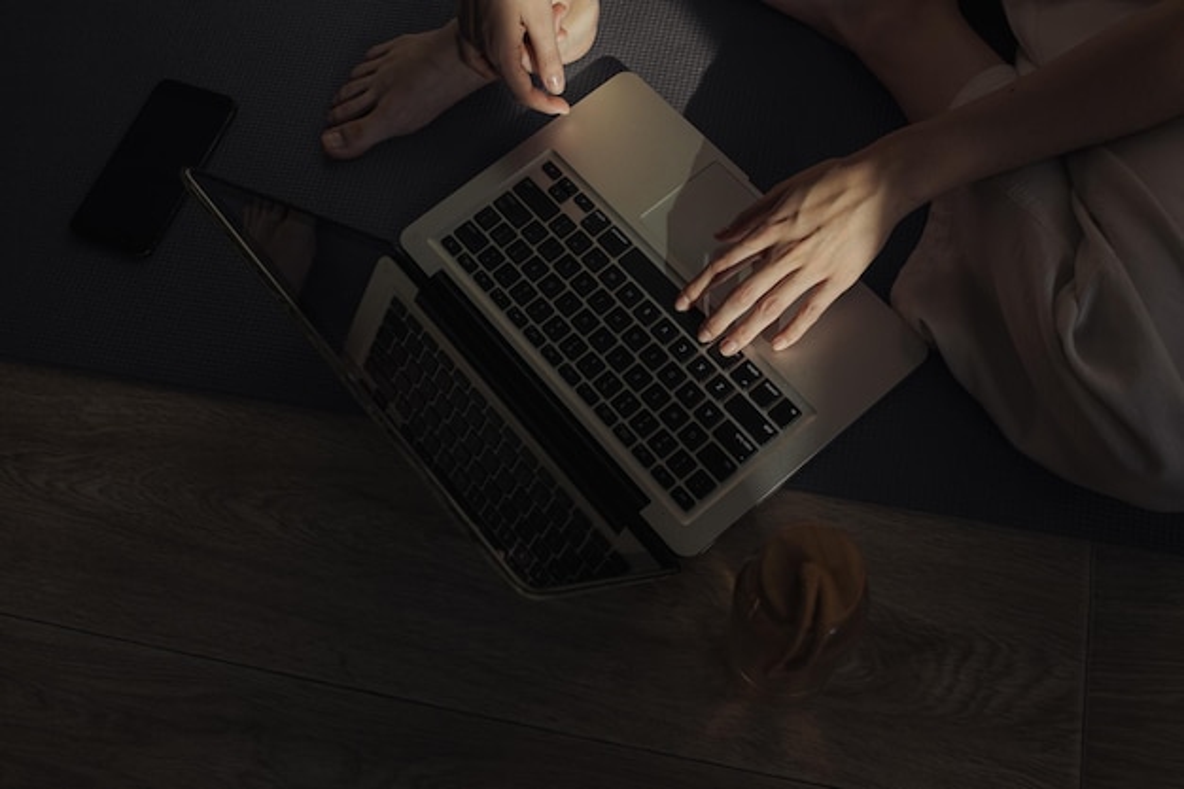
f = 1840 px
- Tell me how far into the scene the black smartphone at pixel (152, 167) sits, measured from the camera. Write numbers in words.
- One hundred thirty-two centimetres.
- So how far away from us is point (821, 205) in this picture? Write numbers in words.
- One hundred twenty centimetres.
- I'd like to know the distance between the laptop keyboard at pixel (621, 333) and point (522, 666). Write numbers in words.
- Twenty-three centimetres.
